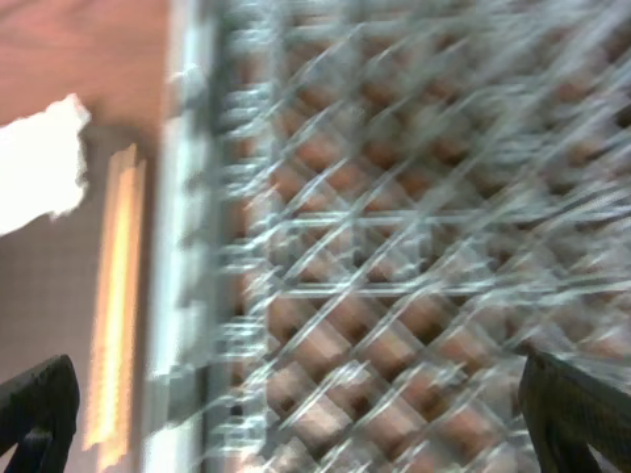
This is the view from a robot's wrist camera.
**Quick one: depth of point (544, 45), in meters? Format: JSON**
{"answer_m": 0.335}

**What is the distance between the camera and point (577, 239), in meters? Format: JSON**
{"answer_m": 0.316}

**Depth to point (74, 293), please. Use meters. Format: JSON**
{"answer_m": 0.352}

